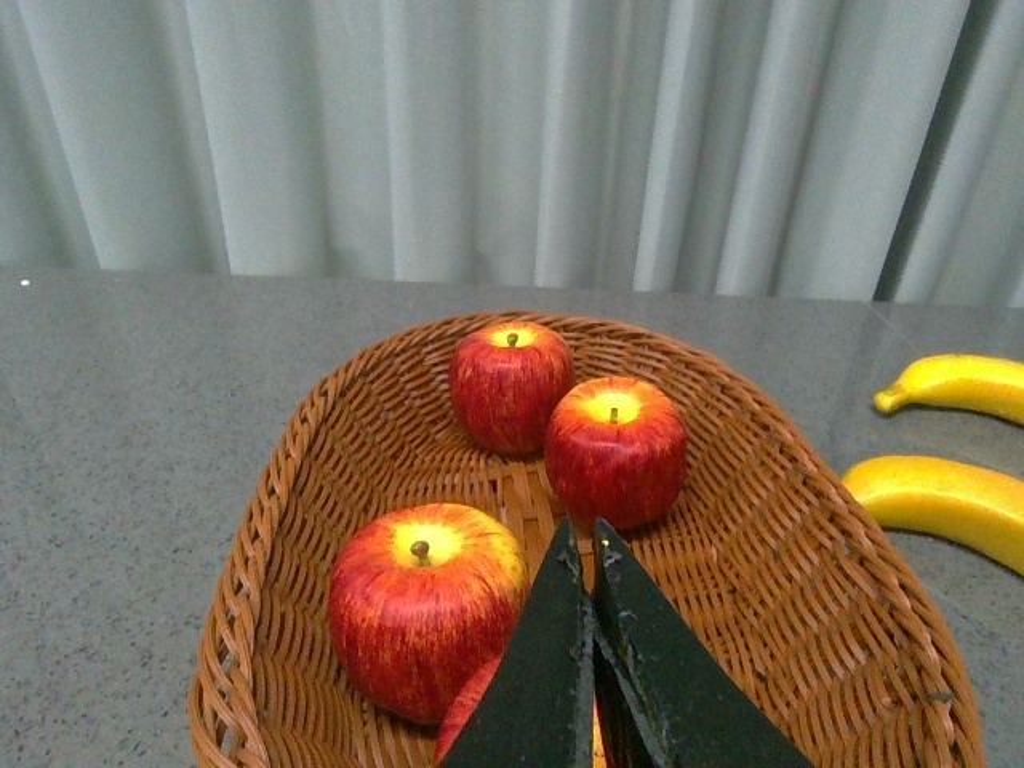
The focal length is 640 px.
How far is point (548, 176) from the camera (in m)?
0.597
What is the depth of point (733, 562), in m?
0.294
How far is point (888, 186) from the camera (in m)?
0.582
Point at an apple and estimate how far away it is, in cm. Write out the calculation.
Pixel: (423, 600)
Edges: (350, 678), (499, 524)
Size in the image = √((499 - 350)² + (678 - 524)²) = 214 px
Real size ≈ 7.0 cm
Depth = focal length · real size / size in the image = 640 · 7.0 / 214 = 20.9 cm
